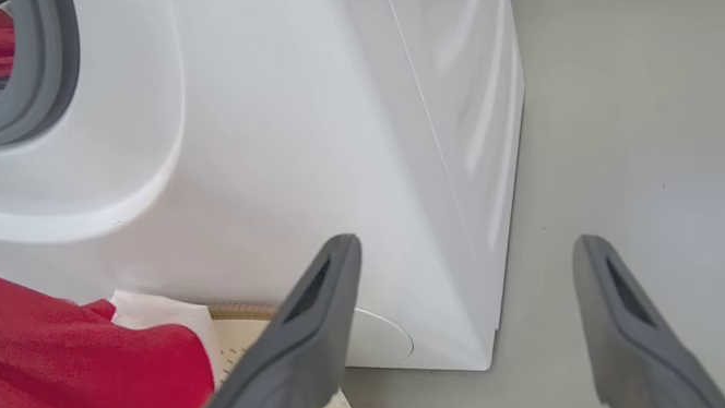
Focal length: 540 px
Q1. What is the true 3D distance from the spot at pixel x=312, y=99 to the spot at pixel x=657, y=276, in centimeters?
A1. about 35.2 cm

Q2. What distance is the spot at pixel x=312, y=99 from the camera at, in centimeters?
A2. about 25.3 cm

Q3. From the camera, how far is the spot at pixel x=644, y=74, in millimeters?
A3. about 602 mm

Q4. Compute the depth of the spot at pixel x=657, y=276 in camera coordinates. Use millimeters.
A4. about 435 mm

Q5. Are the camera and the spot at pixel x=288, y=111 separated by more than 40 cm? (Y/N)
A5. N

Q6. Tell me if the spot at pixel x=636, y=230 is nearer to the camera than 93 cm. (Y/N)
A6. Y

